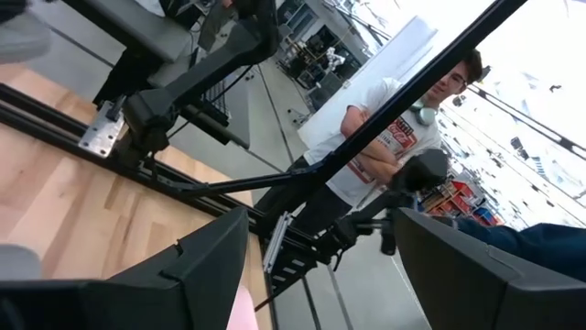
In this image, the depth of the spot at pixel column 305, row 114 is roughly 199 in.
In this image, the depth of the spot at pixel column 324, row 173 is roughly 28 in.
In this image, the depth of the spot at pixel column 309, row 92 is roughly 207 in.
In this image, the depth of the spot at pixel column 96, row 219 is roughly 19 in.
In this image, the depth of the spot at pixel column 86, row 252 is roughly 17 in.
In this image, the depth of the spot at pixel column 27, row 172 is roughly 18 in.
